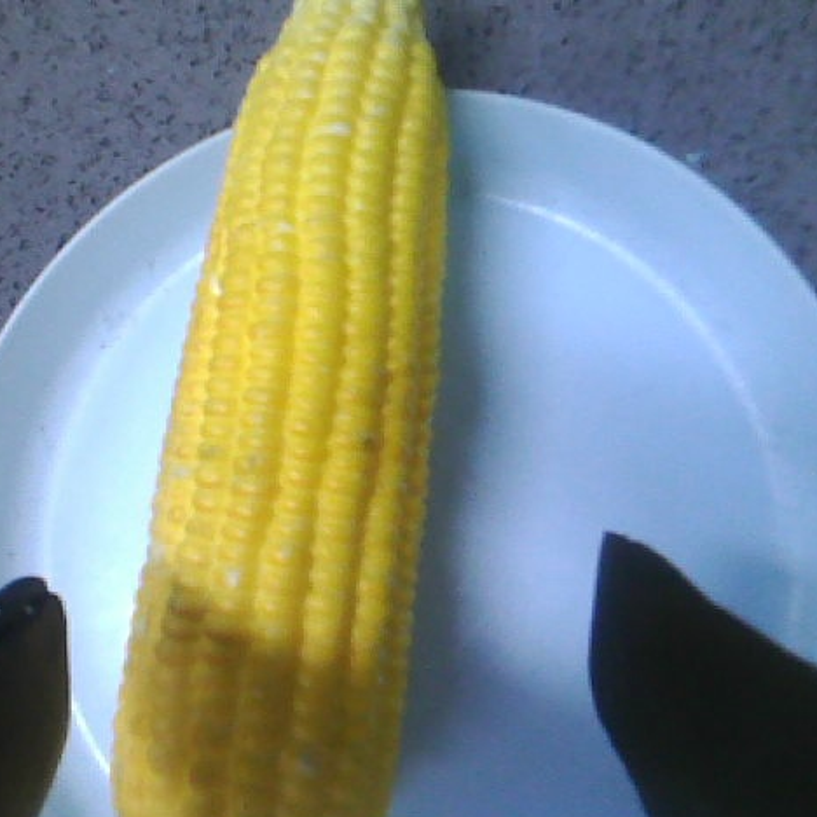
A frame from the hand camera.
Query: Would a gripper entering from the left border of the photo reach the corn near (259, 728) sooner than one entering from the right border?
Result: Yes
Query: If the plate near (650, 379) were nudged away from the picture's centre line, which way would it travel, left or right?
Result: Right
